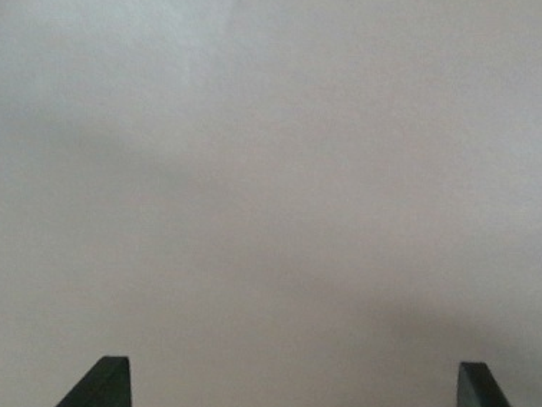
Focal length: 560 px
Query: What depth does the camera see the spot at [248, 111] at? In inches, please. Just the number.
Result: 19.6
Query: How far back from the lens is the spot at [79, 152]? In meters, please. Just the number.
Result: 0.531
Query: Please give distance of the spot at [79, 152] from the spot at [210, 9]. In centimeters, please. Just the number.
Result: 17.8
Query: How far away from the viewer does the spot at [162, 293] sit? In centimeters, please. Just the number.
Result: 53.6
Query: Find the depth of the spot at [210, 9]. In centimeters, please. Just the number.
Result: 49.2
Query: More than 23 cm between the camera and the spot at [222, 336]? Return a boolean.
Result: True
